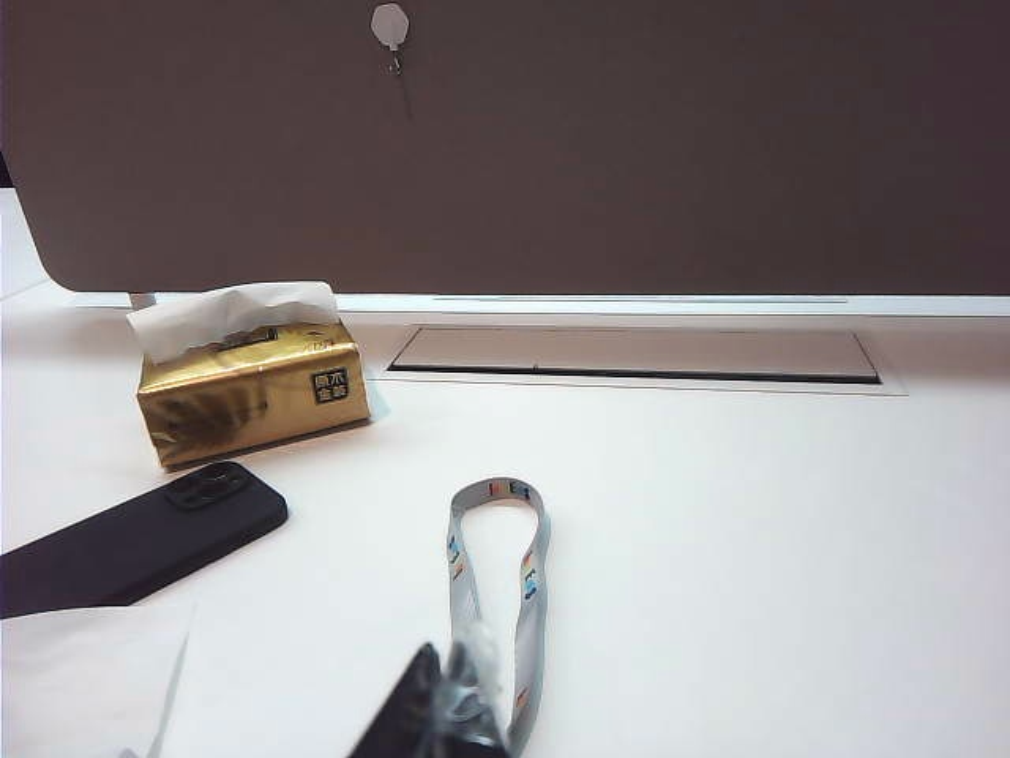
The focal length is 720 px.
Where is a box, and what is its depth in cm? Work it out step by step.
Position in the image: (275, 382)
Edge pixels: (238, 337), (264, 442)
Apparent size = √((264 − 238)² + (442 − 337)²) = 108 px
True size ≈ 7.2 cm
Distance from the camera = focal length × true size / apparent size = 720 × 7.2 / 108 = 48.0 cm
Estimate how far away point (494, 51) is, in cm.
57.3
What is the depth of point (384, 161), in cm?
63.1
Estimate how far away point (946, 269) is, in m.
0.59
